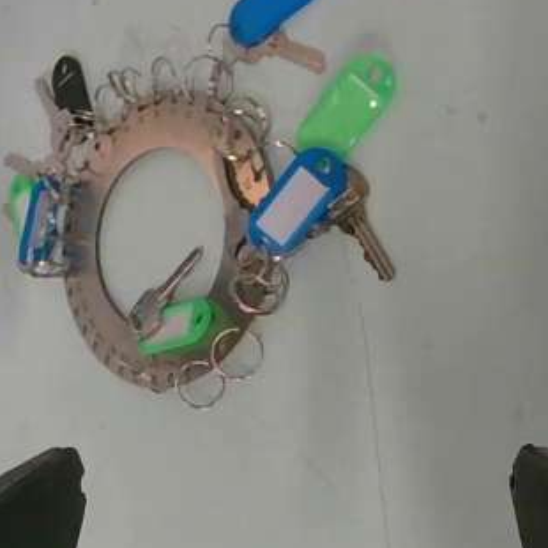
Please estimate the real-world length of the blue tag at 312,182, taking its longest visible dimension.
A) 0.023 m B) 0.012 m C) 0.047 m

C

length the green key tag at 352,103 please
A) 0.040 m B) 0.021 m C) 0.011 m D) 0.006 m

A

Width of the green key tag at 352,103 please.
A) 0.003 m B) 0.023 m C) 0.005 m D) 0.011 m

B

Of the two, the bare metal key at 145,319 and the green key tag at 352,103, which one is farther back?
A) the bare metal key B) the green key tag

A

